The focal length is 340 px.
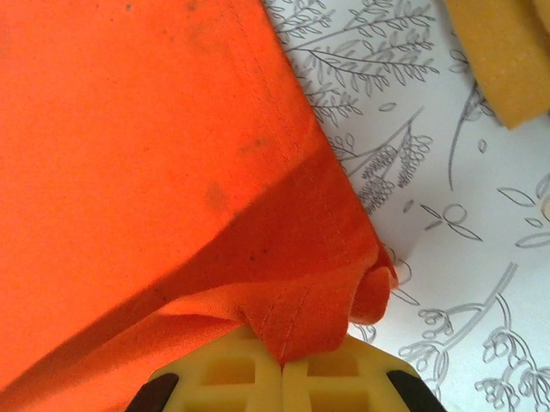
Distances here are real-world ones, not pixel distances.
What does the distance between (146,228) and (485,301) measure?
14.6cm

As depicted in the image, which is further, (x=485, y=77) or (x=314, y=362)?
(x=485, y=77)

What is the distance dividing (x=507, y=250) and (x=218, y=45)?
0.135 metres

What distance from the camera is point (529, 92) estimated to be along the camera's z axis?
9.2 cm

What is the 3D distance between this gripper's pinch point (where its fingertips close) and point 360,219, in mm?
52

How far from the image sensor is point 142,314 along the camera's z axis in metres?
0.167

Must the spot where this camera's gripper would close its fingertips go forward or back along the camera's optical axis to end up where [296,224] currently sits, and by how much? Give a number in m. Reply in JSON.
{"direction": "forward", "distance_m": 0.041}

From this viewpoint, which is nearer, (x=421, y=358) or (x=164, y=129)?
(x=421, y=358)

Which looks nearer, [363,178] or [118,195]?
[363,178]

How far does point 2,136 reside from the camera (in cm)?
19.9

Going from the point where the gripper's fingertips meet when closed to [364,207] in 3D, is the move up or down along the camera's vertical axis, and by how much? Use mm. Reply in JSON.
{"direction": "up", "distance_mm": 35}

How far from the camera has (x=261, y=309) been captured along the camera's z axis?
88mm

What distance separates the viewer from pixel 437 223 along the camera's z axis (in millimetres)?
114

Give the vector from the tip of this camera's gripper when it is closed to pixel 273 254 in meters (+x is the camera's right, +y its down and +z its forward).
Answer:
(-0.003, -0.015, 0.046)

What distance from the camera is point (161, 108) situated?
15.8cm

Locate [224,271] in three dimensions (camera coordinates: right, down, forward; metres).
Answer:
(-0.023, 0.029, 0.149)

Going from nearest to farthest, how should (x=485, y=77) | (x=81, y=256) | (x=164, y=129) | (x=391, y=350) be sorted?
(x=485, y=77) < (x=391, y=350) < (x=164, y=129) < (x=81, y=256)

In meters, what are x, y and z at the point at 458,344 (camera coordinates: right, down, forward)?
(0.061, 0.047, 0.113)

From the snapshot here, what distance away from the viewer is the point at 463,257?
0.365 feet

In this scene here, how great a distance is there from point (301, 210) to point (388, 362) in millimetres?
75

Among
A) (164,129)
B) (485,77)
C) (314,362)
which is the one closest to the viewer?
(314,362)

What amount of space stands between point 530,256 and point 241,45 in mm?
131

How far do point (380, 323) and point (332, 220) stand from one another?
1.64 inches

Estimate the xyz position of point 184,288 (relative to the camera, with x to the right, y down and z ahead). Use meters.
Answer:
(-0.044, 0.039, 0.157)

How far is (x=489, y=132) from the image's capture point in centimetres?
10.7

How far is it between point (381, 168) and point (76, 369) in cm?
19.0

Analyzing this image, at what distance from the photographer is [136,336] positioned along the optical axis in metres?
0.164
